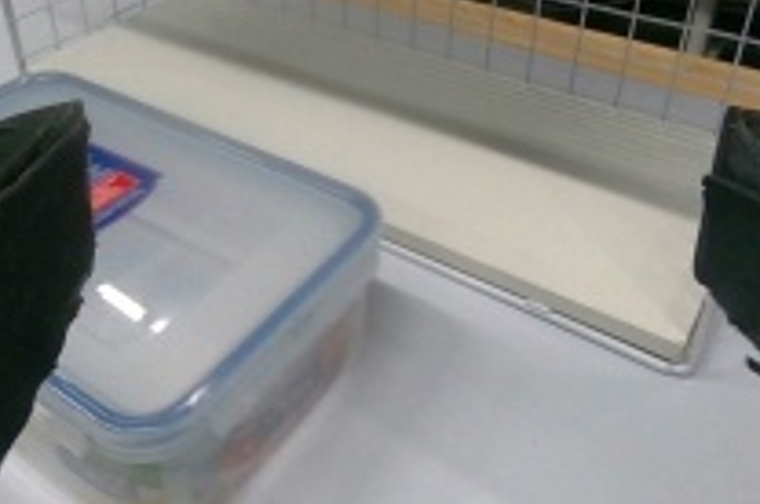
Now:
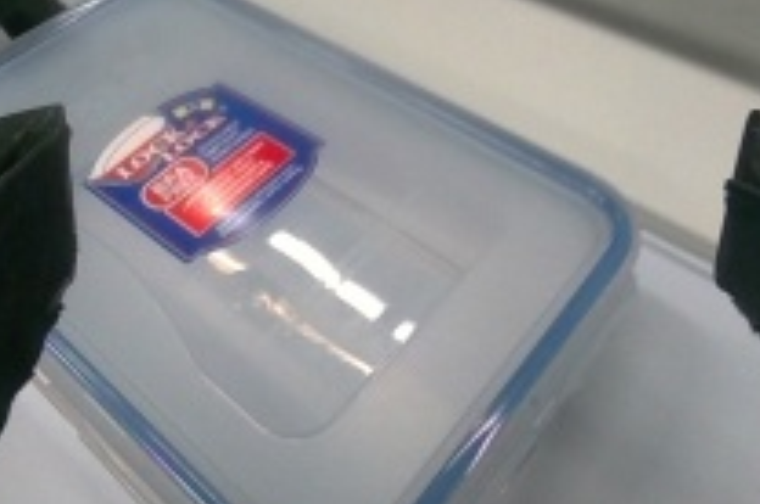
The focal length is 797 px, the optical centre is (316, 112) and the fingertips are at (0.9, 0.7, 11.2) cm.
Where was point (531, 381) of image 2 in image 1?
[280, 322]
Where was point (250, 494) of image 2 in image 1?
[94, 385]
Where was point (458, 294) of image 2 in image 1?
[227, 278]
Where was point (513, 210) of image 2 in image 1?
[287, 214]
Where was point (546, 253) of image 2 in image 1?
[307, 242]
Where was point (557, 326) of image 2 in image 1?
[305, 287]
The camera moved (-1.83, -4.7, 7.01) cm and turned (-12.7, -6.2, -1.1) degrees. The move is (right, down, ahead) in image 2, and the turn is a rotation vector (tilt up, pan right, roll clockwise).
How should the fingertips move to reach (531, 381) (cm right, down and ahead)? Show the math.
Match in image 1: (280, 322)
Lens distortion: small
With the camera's turn undone = (280, 322) rotated by (12.7, 6.2, 1.1) degrees = (364, 141)
Disparity in y = 141 - 381 = -240 px
Pixels from centre = 141 - 112 = 29 px
Depth = (focal length * move down - pixels from centre * move ahead) / disparity = (797 * (-4.7) - 29 * 7.01) / (-240) = (-3745.9 - 203.29) / (-240) = -3949.19 / (-240) = 16.5 cm
Right of the camera = (x - centre x) * depth / focal length = (531 - 316) * 16.5 / 797 = 4.5 cm
Down from the camera = (y - centre y) * depth / focal length = (381 - 112) * 16.5 / 797 = 5.6 cm
Offset = (right, down, depth) - fingertips = (4.5, 5.6, 16.5) - (0.9, 0.7, 11.2) = (3.6, 4.9, 5.3) cm
Is that point where the fingertips would close? no
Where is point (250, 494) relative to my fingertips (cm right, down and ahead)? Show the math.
Match in image 1: (94, 385)
Lens distortion: small
With the camera's turn undone = (94, 385) rotated by (12.7, 6.2, 1.1) degrees = (190, 191)
Disparity in y = 191 - 494 = -303 px
Pixels from centre = 191 - 112 = 79 px
Depth = (focal length * move down - pixels from centre * move ahead) / disparity = (797 * (-4.7) - 79 * 7.01) / (-303) = (-3745.9 - 553.79) / (-303) = -4299.69 / (-303) = 14.2 cm
Right of the camera = (x - centre x) * depth / focal length = (250 - 316) * 14.2 / 797 = -1.2 cm
Down from the camera = (y - centre y) * depth / focal length = (494 - 112) * 14.2 / 797 = 6.8 cm
Offset = (right, down, depth) - fingertips = (-1.2, 6.8, 14.2) - (0.9, 0.7, 11.2) = (-2.1, 6.1, 3.0) cm
Is that point where the fingertips would close? no
